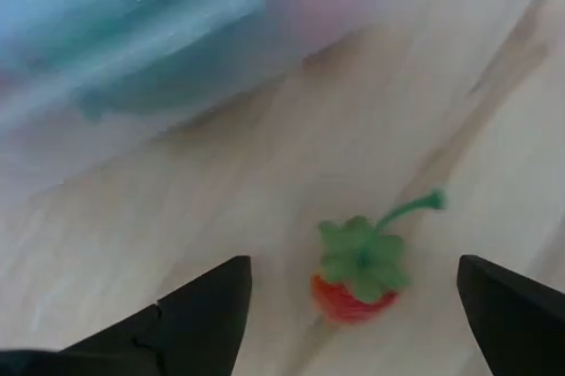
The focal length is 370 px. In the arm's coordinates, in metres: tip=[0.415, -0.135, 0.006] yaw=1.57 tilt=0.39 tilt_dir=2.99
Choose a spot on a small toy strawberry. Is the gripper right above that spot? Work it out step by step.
Small toy strawberry: at (356, 276)
Going straight down, the gripper lands at: (358, 275)
Error right in the picture ≈ -0.001 m
Error up in the picture ≈ 0.000 m
Picture right, in the arm's axes = (cos(yaw), sin(yaw)) = (cos(1.57), sin(1.57)) = (0.001, 1.000)
Picture up, in the arm's axes = (-sin(yaw), cos(yaw)) = (-1.000, 0.001)
Move = error right · picture right + error up · picture up = -0.001 · (0.001, 1.000) + 0.000 · (-1.000, 0.001) = (0.000, -0.001) m
Target = tip + move = (0.415, -0.135) + (0.000, -0.001) = (0.415, -0.136) m
Distance to move = √(0.000² + (-0.001)²) = 0.001 m
Lined up (within 0.02 m)? 0.001 < 0.02, so yes
